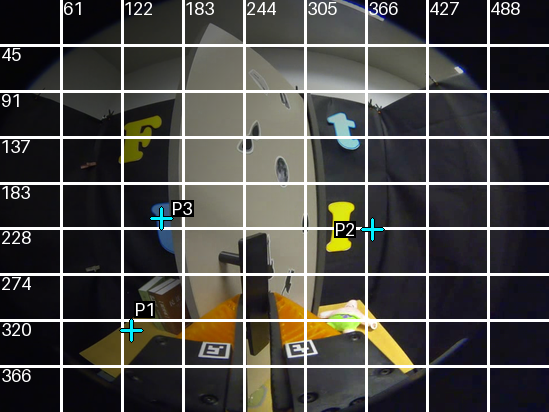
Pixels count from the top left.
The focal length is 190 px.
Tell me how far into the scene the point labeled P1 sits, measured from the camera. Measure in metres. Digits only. 0.450
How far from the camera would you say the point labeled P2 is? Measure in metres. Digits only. 1.013
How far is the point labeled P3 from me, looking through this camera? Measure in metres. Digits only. 0.789
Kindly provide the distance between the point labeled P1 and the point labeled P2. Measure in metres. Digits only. 1.422
